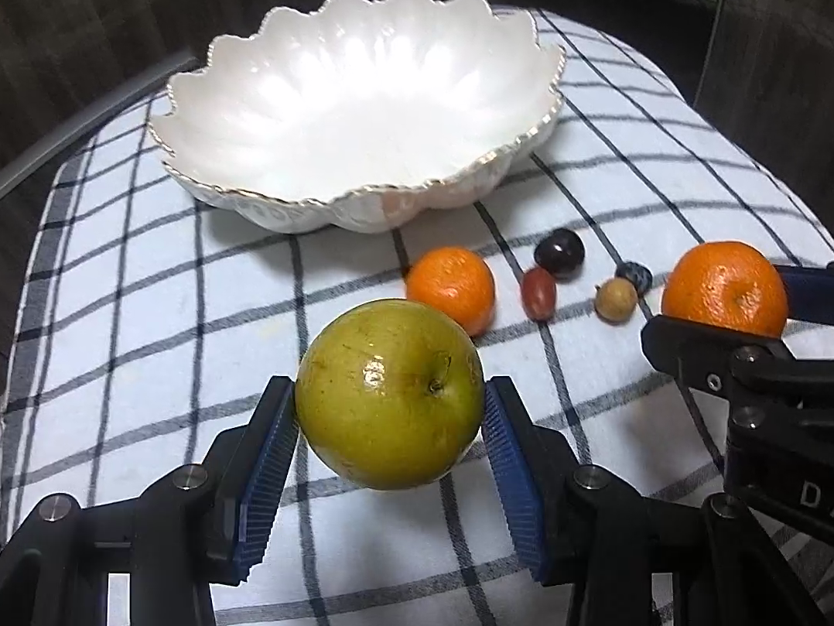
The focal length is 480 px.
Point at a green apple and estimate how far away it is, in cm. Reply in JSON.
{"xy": [387, 384], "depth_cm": 9.6}
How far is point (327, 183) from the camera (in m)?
0.309
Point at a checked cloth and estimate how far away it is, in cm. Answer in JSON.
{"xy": [392, 618], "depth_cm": 15.1}
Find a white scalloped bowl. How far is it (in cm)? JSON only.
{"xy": [362, 115], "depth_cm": 35.7}
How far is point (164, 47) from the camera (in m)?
0.622
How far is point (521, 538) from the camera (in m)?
0.073
